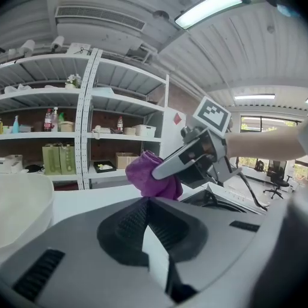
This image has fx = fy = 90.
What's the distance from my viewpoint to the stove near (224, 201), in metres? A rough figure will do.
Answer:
0.20 m.
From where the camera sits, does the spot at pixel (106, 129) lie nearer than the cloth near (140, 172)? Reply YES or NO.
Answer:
NO.
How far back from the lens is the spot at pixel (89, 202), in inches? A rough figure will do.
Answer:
9 in.
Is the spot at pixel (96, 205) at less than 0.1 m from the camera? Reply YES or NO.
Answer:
NO.
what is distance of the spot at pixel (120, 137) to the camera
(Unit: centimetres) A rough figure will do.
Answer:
93 cm.
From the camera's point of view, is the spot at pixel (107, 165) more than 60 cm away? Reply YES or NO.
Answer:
YES.
